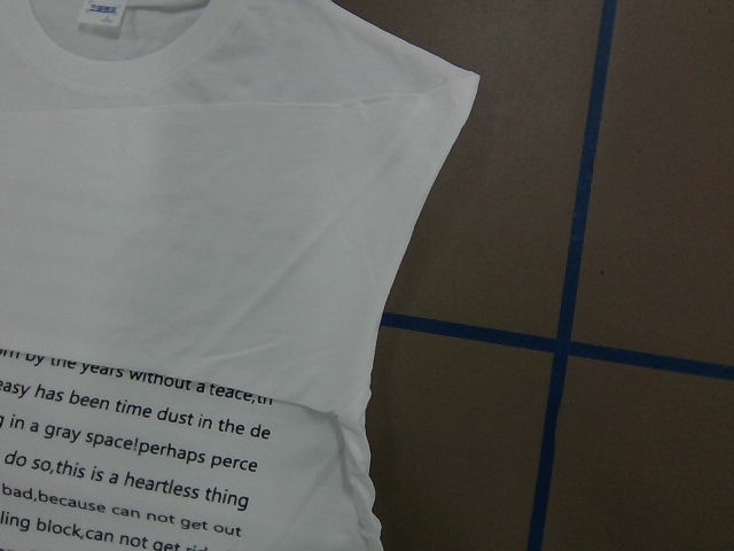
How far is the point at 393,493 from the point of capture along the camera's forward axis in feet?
1.203

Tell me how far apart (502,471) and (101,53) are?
41.1 cm

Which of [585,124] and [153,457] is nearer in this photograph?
[153,457]

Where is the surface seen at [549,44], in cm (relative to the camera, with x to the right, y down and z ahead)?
(13.4, -16.9, 39.1)

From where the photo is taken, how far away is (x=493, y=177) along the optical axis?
15.08 inches

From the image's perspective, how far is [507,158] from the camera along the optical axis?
0.384 metres

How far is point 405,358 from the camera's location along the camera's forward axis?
0.373m

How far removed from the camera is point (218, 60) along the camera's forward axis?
384mm

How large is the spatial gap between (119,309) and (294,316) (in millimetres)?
120

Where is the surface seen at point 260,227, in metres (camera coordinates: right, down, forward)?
(-0.076, -0.033, 0.375)

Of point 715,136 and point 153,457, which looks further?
point 715,136

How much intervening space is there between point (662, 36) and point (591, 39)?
54mm

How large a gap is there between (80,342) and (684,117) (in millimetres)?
460

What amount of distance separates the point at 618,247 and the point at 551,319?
7.2 cm

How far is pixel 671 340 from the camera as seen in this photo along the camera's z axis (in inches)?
14.85

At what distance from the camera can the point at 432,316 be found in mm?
376

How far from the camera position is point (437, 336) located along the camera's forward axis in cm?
37.5

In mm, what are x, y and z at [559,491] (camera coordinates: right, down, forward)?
(132, 151, 368)

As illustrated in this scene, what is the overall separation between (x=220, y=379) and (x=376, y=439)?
0.116 meters

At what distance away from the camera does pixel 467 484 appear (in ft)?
1.206
